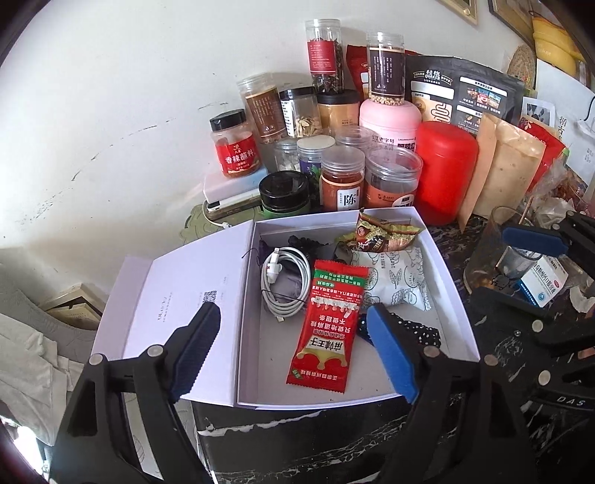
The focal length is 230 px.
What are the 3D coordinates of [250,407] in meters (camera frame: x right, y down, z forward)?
(-0.041, 0.156, 0.169)

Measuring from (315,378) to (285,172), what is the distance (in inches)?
11.19

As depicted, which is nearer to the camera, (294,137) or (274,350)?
(274,350)

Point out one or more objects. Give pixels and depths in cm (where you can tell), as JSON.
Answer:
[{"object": "red canister", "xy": [446, 171], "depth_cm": 26.0}, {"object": "red snack packet", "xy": [327, 328], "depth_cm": 21.7}, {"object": "clear glass", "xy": [487, 253]}, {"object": "white box", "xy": [452, 287], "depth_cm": 19.9}, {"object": "small blue-and-white carton", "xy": [543, 283]}, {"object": "brown-gold packet", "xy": [383, 235], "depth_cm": 26.2}]

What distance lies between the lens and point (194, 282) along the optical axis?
0.868 ft

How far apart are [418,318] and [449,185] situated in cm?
19.5

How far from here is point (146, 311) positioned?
0.275m

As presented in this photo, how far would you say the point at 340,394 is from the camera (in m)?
0.191

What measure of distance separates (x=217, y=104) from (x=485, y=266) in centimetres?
46.7

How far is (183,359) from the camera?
0.067 m

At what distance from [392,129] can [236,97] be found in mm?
265

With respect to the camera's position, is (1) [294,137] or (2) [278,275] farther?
(1) [294,137]

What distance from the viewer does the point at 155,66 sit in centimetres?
24.2

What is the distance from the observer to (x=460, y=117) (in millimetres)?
266

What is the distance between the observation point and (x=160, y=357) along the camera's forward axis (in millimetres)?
63

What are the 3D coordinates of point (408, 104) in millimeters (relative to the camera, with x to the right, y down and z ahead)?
(187, -221, 293)

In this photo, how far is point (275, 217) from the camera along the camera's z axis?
1.075 ft

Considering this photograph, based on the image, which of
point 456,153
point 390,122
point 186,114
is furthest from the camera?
point 186,114
